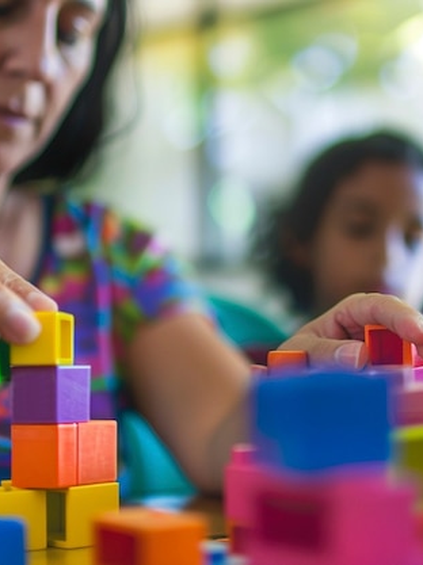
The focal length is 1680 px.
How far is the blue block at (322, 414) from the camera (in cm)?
57.5
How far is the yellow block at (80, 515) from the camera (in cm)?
75.2
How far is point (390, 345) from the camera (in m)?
0.76
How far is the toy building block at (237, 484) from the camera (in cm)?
69.4
